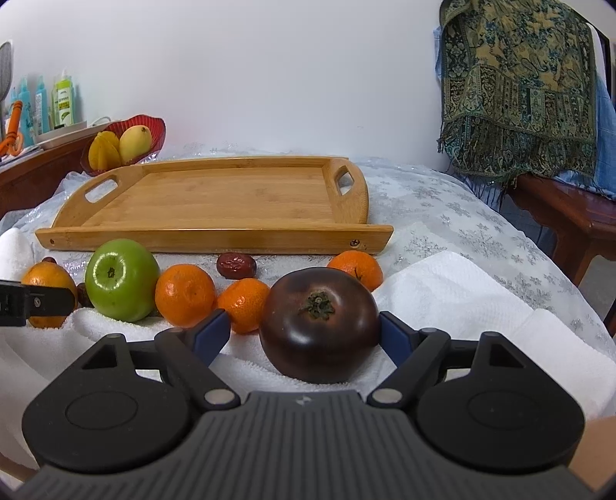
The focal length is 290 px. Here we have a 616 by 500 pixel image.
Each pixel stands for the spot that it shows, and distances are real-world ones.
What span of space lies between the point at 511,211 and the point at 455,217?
441mm

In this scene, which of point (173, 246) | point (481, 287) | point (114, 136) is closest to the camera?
point (481, 287)

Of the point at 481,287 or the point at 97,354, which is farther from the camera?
the point at 481,287

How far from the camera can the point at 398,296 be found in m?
0.189

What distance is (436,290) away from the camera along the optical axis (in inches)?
7.63

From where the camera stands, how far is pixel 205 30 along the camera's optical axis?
1.873 ft

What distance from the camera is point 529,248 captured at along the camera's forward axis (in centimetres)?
28.2

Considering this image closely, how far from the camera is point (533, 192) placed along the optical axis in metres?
0.471

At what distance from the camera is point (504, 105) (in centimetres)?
51.9

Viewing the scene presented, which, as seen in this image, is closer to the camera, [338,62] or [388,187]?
[388,187]

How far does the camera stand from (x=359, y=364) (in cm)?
13.0

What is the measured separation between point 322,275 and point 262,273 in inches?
3.18

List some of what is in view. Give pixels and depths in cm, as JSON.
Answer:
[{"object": "dark tomato", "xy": [320, 325], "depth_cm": 12.9}]

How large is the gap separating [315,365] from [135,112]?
0.885 metres

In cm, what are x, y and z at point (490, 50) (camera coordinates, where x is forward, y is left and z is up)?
(44.8, -43.3, 45.8)

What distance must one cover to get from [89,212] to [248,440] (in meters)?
0.368

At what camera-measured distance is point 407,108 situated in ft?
2.173

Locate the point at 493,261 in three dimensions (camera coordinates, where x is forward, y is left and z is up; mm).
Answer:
(245, -190, -16)
